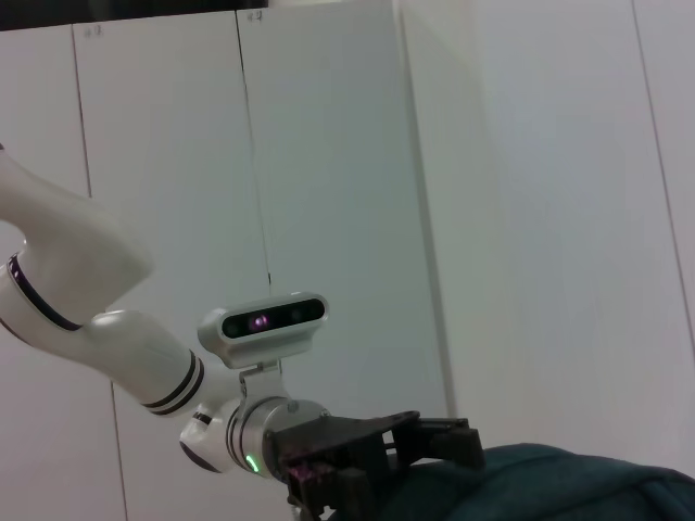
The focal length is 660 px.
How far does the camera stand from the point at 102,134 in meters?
1.373

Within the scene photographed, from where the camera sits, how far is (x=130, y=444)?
4.710 feet

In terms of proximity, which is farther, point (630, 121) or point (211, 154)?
point (211, 154)

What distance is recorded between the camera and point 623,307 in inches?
29.21

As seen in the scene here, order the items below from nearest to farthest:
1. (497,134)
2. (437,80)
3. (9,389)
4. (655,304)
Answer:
(655,304)
(497,134)
(437,80)
(9,389)

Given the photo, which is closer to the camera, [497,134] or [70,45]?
[497,134]

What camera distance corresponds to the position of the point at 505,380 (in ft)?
3.541

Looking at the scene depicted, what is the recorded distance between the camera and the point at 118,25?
137.4 cm

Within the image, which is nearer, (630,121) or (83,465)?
(630,121)

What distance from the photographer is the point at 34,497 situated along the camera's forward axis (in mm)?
1440

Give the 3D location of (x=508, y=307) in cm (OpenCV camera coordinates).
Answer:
(24.0, 7.0, 102.9)

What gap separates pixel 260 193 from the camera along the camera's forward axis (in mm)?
1370

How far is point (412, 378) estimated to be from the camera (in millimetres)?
1373

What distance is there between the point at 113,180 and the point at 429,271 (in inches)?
26.88

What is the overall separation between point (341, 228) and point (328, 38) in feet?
1.301

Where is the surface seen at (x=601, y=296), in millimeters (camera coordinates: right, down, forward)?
(291, 40, 782)

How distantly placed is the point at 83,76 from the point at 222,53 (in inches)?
11.47

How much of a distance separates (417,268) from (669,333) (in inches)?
28.64

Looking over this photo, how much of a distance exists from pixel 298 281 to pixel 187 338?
10.09 inches

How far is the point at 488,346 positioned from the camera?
3.698 feet

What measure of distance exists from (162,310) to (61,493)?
1.551 ft

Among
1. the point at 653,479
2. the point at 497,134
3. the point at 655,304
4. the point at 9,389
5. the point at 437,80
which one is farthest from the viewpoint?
the point at 9,389

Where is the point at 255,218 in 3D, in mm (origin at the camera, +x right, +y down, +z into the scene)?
(-207, -93, 1370)
